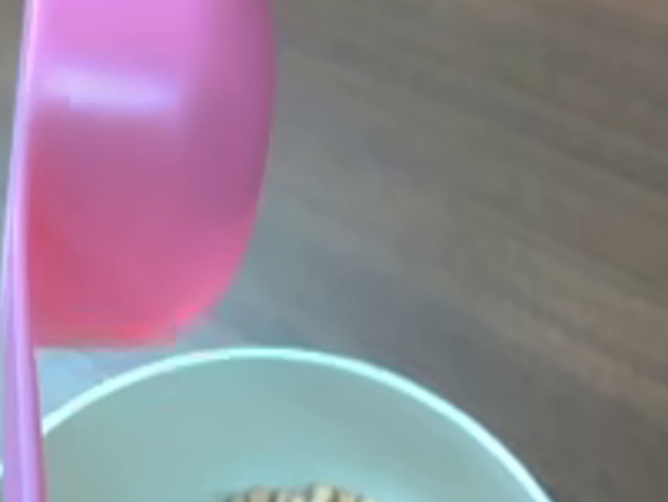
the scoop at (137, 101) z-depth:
12.8 cm
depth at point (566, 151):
46.0 cm
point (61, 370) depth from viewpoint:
43.0 cm
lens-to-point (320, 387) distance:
30.3 cm
